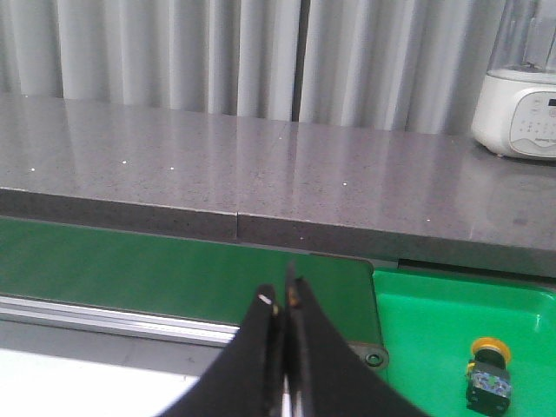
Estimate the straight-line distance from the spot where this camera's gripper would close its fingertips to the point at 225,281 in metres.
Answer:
0.36

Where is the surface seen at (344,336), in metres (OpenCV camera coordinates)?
(0.065, 0.130, 0.405)

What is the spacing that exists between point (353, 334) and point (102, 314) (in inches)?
9.55

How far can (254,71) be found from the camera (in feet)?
3.79

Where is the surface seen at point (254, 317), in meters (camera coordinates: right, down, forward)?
(-0.005, 0.026, 0.093)

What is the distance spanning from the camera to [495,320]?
0.56 meters

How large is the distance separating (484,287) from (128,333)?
0.45 m

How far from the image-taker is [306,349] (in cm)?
8.0

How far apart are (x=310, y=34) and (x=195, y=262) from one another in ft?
2.60

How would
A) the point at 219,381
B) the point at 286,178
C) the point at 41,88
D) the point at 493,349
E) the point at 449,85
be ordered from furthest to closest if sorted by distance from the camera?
1. the point at 41,88
2. the point at 449,85
3. the point at 286,178
4. the point at 493,349
5. the point at 219,381

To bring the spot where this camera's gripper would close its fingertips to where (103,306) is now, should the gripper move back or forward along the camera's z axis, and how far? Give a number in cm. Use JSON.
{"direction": "forward", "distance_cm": 30.4}

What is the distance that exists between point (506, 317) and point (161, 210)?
48.1 centimetres

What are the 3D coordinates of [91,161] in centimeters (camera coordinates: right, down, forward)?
(-31.6, -6.4, 74.2)

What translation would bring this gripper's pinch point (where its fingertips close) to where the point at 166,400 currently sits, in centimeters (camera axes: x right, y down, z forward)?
(-10.7, 16.1, 29.4)

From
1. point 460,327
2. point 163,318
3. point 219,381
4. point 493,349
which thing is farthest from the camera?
point 460,327

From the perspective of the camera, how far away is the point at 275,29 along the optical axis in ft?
3.64

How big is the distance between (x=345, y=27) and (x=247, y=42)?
0.836ft

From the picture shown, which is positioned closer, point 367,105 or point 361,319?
point 361,319

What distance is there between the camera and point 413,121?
117.1cm

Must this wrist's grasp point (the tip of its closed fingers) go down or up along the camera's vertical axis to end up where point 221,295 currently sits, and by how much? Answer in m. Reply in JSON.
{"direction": "down", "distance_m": 0.070}

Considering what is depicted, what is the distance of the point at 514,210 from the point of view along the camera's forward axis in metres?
0.67

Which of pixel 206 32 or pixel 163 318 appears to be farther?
pixel 206 32

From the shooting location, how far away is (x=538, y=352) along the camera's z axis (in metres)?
0.51

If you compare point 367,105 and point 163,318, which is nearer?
point 163,318

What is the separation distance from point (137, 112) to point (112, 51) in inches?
8.19

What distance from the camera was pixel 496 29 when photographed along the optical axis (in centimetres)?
105.2

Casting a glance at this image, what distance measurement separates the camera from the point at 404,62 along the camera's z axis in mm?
1084
